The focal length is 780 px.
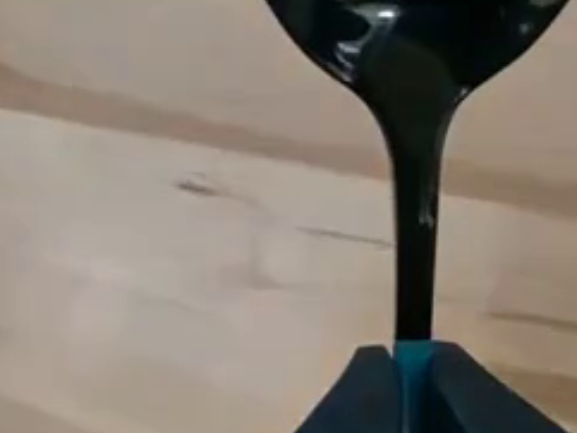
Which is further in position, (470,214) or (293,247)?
(293,247)

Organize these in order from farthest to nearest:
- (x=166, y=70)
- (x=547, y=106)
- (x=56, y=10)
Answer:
(x=56, y=10) > (x=166, y=70) > (x=547, y=106)

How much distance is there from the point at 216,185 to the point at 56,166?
0.196 ft

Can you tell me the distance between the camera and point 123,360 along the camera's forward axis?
22.7 cm

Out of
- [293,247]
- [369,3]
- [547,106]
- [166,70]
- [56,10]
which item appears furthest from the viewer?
[56,10]

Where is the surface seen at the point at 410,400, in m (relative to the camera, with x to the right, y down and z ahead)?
(0.014, 0.022, 0.090)

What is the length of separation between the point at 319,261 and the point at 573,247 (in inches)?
2.49

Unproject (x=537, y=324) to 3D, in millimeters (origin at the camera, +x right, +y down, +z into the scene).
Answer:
(57, 24, 172)

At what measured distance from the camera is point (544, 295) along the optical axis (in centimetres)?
17.2

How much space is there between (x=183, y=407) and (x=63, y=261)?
0.200 ft

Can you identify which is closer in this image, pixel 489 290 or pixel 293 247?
pixel 489 290

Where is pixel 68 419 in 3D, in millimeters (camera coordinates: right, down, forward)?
(-66, 61, 235)

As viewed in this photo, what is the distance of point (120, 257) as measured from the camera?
23.1 centimetres

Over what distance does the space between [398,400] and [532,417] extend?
0.58 inches

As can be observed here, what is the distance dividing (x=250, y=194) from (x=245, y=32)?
1.77 inches

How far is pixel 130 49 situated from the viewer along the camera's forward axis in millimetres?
234

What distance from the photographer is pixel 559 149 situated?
173 mm

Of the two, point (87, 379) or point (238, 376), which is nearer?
point (238, 376)

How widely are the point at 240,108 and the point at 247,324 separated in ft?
0.192

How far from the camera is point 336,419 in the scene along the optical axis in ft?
0.261

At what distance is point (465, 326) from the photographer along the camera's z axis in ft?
0.592

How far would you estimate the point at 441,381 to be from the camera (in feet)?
0.293

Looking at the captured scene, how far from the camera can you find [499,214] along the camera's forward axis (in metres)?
0.179
